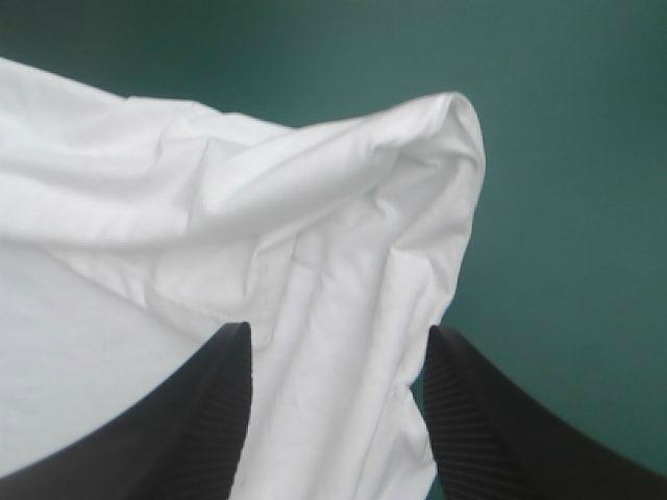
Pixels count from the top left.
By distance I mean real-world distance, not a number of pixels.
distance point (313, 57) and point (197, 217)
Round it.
Around 4 in
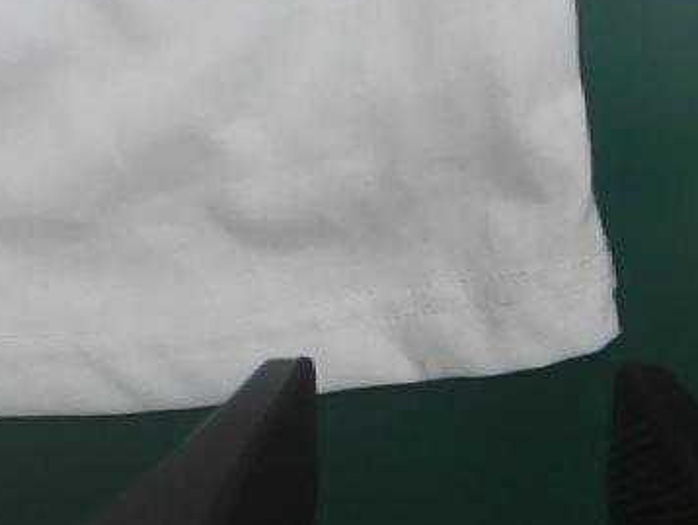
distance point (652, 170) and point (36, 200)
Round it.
Around 5 in
